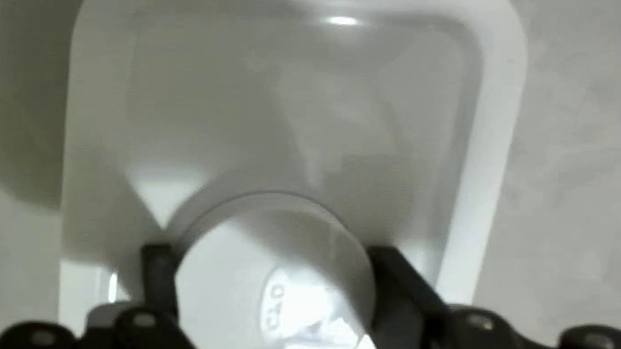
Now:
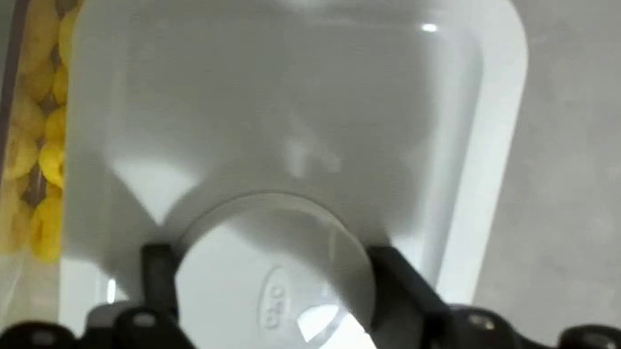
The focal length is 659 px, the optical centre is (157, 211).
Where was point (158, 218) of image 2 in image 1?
moved
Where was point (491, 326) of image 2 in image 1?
on the gripper
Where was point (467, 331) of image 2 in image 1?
on the gripper
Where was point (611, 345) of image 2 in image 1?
on the gripper
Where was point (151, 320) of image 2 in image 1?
on the gripper
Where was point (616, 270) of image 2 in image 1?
out of view
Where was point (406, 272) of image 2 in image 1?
on the gripper
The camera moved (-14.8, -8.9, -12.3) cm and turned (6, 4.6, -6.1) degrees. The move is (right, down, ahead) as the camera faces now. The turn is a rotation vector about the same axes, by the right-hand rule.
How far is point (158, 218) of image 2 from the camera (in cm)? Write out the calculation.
In image 1: it moved, so can't triangulate
Depth ≈ 17.7 cm
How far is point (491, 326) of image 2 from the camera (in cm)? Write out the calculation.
In image 1: it moves with the camera, so can't triangulate
Depth ≈ 12.3 cm
